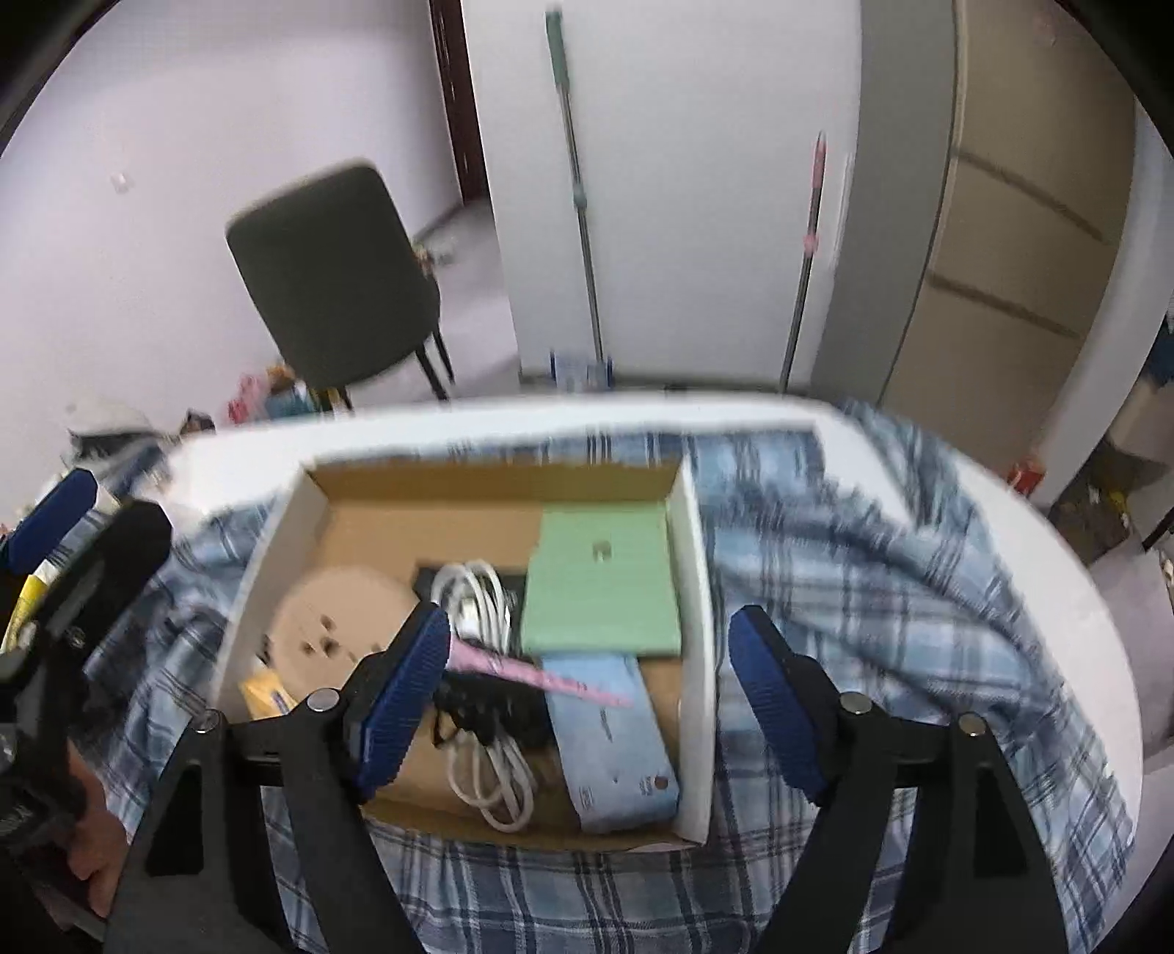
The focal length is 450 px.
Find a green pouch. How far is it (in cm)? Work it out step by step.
Location: (602, 584)
Edge pixels: (527, 577), (673, 577)
Apparent size = 673 - 527 = 146 px
True size ≈ 7.1 cm
Depth = focal length * true size / apparent size = 450 * 7.1 / 146 = 21.9 cm
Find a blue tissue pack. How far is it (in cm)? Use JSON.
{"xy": [613, 742], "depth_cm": 15.8}
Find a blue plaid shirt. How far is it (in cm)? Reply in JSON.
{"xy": [844, 558], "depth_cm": 20.9}
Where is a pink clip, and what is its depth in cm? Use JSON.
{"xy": [529, 670], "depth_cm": 16.9}
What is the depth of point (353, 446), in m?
0.327
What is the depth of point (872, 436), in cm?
29.1
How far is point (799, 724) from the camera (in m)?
0.069
